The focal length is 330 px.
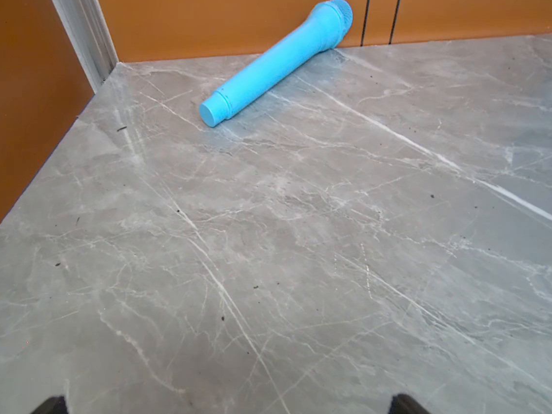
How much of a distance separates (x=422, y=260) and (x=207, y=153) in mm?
202

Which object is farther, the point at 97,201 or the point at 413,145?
the point at 413,145

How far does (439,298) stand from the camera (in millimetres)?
215

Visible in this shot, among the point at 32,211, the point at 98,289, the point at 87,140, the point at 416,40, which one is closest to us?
the point at 98,289

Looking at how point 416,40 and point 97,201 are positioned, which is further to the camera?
point 416,40

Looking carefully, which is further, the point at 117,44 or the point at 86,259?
the point at 117,44

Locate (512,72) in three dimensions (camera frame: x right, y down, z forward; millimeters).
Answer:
(232, -124, 378)

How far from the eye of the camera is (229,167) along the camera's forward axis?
0.995ft

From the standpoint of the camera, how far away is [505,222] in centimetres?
25.3

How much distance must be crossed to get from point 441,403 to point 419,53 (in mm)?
362

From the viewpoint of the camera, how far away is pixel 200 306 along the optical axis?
213 millimetres

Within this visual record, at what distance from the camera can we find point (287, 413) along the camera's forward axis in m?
0.172

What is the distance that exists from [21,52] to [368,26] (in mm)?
422

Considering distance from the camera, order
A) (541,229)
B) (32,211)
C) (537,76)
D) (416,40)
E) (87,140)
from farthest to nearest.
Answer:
1. (416,40)
2. (537,76)
3. (87,140)
4. (32,211)
5. (541,229)

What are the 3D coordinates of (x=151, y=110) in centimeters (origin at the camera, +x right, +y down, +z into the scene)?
(-14.8, -10.5, 37.5)

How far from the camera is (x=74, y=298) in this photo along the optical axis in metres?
0.217

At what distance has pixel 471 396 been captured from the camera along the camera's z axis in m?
0.179

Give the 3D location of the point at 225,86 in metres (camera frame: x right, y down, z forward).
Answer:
(-0.054, -0.114, 0.337)

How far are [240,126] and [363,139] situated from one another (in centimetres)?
12.1

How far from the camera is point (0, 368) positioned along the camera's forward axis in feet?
0.606

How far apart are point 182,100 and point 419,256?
29.6 centimetres

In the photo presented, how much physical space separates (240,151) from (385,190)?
13.2 centimetres

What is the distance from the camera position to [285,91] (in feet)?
1.259
